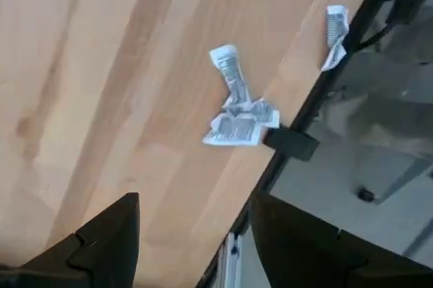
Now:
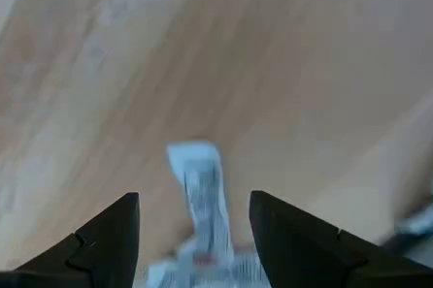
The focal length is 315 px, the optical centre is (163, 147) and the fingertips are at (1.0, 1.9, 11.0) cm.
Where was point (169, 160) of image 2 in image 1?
[211, 58]
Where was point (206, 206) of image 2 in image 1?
[233, 76]
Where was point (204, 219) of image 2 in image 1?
[233, 84]
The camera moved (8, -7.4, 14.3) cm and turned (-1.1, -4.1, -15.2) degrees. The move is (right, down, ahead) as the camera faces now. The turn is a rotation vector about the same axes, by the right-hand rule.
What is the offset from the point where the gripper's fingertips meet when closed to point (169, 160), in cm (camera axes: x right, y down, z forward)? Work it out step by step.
Same point in image 1: (211, 58)
Lens distortion: small
Corrected for the turn = (211, 58) rotated by (1.1, 4.1, 15.2) degrees = (258, 69)
Disparity in y = 69 - 160 = -91 px
Pixels from centre = 69 - 147 = -78 px
Depth = (focal length · move down - pixels from centre · move ahead) / disparity = (315 · (-7.4) - (-78) · 14.3) / (-91) = (-2331 - (-1115.4)) / (-91) = -1215.6 / (-91) = 13.4 cm
Right of the camera = (x - centre x) · depth / focal length = (169 - 163) · 13.4 / 315 = 0.3 cm
Down from the camera = (y - centre y) · depth / focal length = (160 - 147) · 13.4 / 315 = 0.6 cm
From the fingertips = (right, down, depth) - fingertips = (0.3, 0.6, 13.4) - (1.0, 1.9, 11.0) = (-0.7, -1.3, 2.4) cm
If I closed now, would that point be between the fingertips? no
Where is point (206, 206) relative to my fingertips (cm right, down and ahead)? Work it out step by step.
Same point in image 1: (233, 76)
Lens distortion: small
Corrected for the turn = (233, 76) rotated by (1.1, 4.1, 15.2) degrees = (275, 93)
Disparity in y = 93 - 206 = -113 px
Pixels from centre = 93 - 147 = -54 px
Depth = (focal length · move down - pixels from centre · move ahead) / disparity = (315 · (-7.4) - (-54) · 14.3) / (-113) = (-2331 - (-772.2)) / (-113) = -1558.8 / (-113) = 13.8 cm
Right of the camera = (x - centre x) · depth / focal length = (206 - 163) · 13.8 / 315 = 1.9 cm
Down from the camera = (y - centre y) · depth / focal length = (206 - 147) · 13.8 / 315 = 2.6 cm
From the fingertips = (right, down, depth) - fingertips = (1.9, 2.6, 13.8) - (1.0, 1.9, 11.0) = (0.9, 0.7, 2.8) cm
If I closed now, would that point be between the fingertips? no
